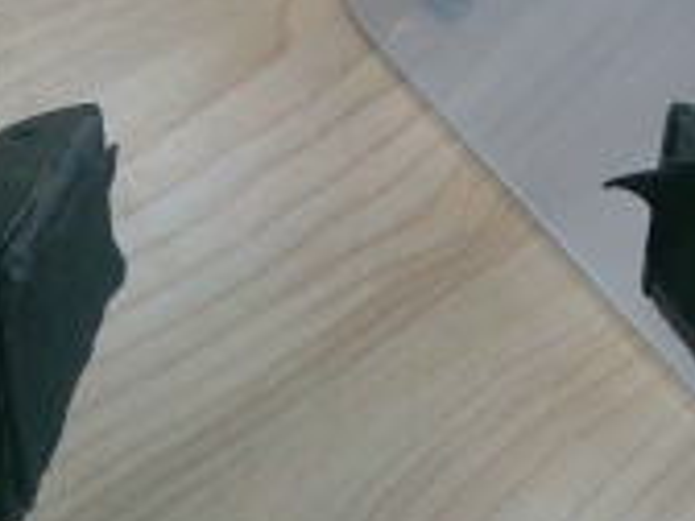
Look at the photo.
What depth does the camera see the spot at pixel <692, 217> at?
A) 7.1 cm
B) 9.9 cm
B
What distance separates the spot at pixel <610, 411> from the camera?
A) 10.9 cm
B) 19.5 cm
C) 6.1 cm
B
From this vantage point, how far off is the spot at pixel <544, 287>?
A) 11.8 cm
B) 20.4 cm
B
Give the depth of the spot at pixel <668, 312> relative to the camera.
A) 7.0 cm
B) 10.7 cm
C) 16.4 cm
D) 4.6 cm
B
is the spot at pixel <341, 241> closer than 30 cm to the camera
A) Yes
B) No
A
Find the distance between the spot at pixel <486, 357> and the camera.
A) 41.9 cm
B) 90.4 cm
C) 9.0 cm
D) 19.5 cm
D
What's the camera's distance to the spot at pixel <523, 365>?
A) 19.5 cm
B) 4.4 cm
C) 11.9 cm
D) 7.3 cm
A
